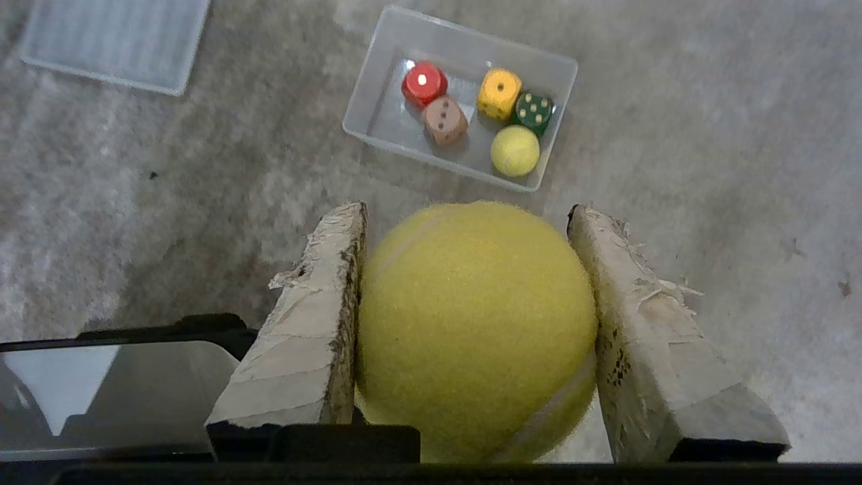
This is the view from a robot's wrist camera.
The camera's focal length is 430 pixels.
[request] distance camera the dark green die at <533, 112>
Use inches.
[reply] 22.1 in
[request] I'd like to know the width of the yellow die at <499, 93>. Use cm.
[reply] 5.2 cm
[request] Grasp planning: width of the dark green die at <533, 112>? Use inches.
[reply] 1.9 in
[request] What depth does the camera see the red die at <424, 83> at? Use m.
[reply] 0.574 m
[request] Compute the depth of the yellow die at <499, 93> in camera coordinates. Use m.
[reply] 0.567 m
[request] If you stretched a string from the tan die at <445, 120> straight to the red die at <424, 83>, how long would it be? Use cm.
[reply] 5.7 cm
